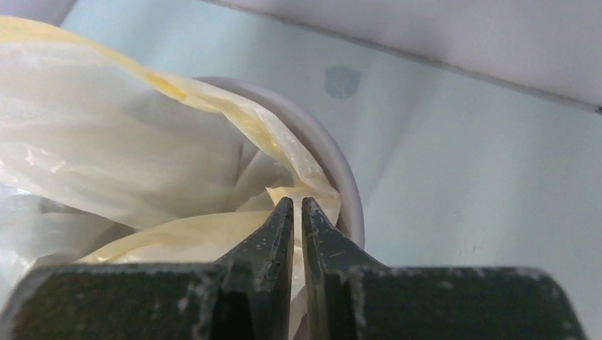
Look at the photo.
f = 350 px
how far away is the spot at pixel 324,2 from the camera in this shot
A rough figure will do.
21 inches.
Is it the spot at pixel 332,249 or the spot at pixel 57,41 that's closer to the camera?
The spot at pixel 332,249.
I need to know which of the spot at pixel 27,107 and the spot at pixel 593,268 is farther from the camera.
The spot at pixel 593,268.
